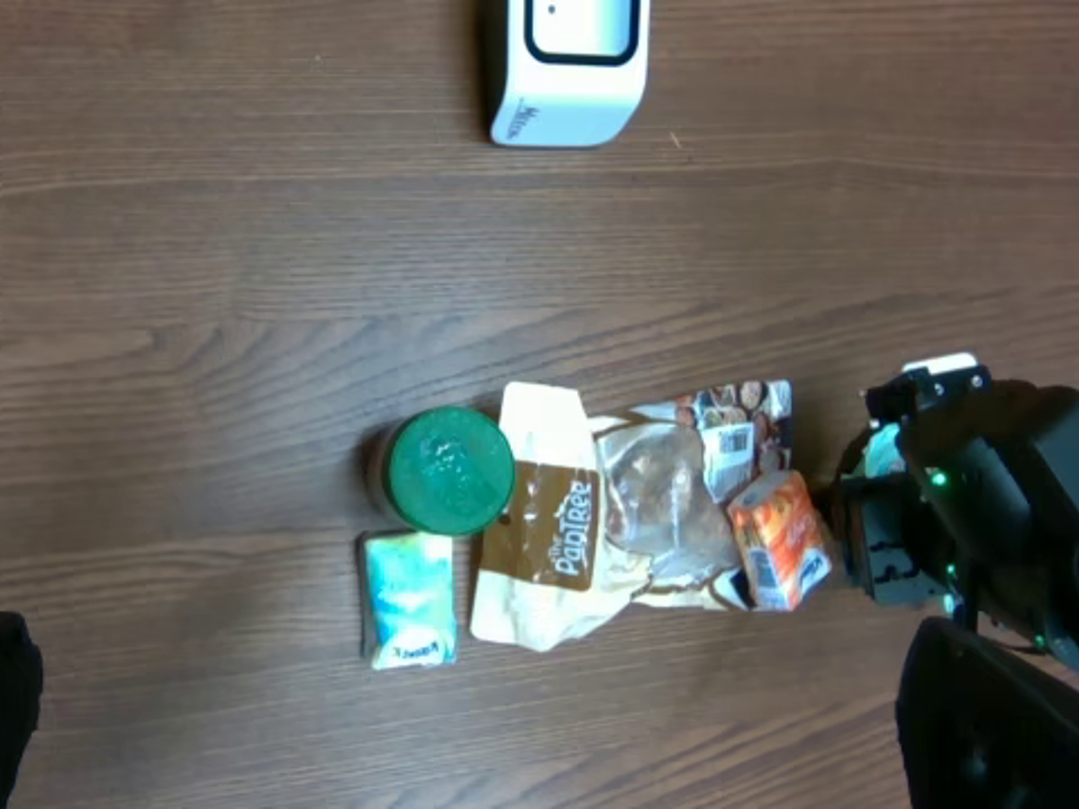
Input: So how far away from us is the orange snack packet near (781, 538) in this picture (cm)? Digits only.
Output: 46.8
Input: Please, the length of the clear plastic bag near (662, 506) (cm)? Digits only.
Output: 11.0
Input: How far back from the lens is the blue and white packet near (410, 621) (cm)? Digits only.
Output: 41.2
